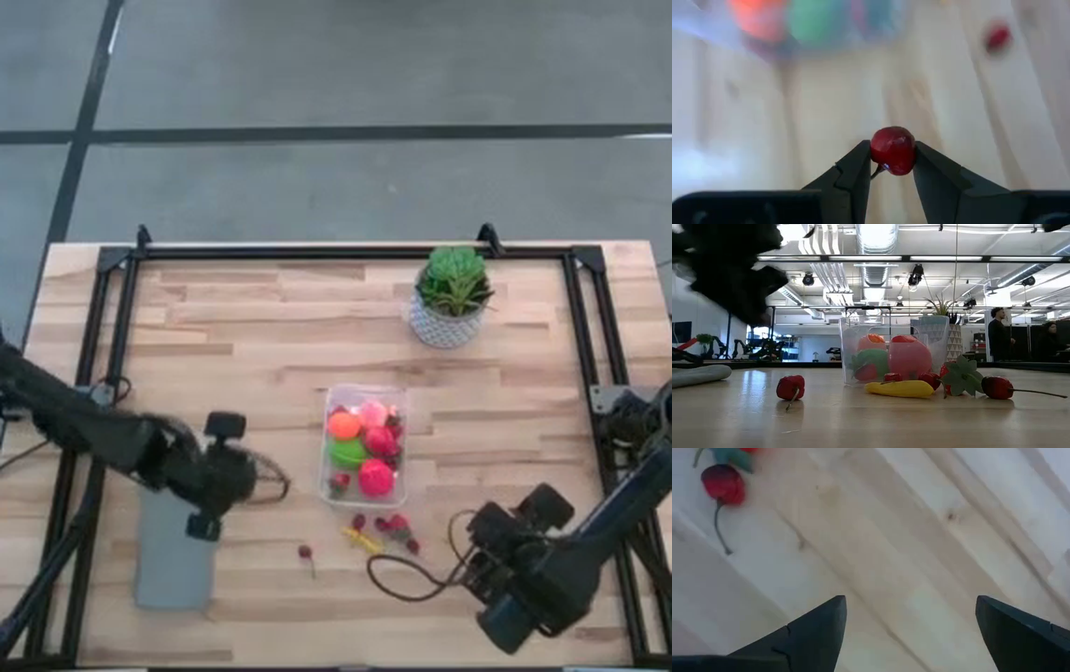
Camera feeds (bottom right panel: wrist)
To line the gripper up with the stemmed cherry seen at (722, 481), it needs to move 11cm left.
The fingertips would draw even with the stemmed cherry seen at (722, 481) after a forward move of 5cm.
